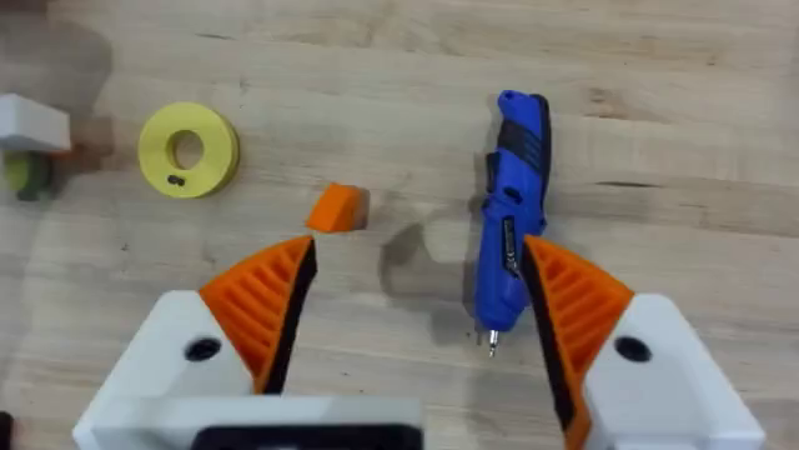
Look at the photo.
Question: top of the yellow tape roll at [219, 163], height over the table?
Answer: 1.6cm

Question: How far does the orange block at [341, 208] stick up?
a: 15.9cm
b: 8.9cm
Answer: b

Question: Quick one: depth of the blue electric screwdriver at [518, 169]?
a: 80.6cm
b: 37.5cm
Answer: b

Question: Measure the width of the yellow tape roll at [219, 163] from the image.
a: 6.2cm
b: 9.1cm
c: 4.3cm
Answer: b

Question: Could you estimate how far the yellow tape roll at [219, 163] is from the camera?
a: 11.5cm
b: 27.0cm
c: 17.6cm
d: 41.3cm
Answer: d

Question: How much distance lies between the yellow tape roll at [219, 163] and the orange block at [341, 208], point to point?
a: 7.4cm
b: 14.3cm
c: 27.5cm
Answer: b

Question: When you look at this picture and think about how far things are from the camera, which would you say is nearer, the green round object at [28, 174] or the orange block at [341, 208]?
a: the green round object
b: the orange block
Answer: b

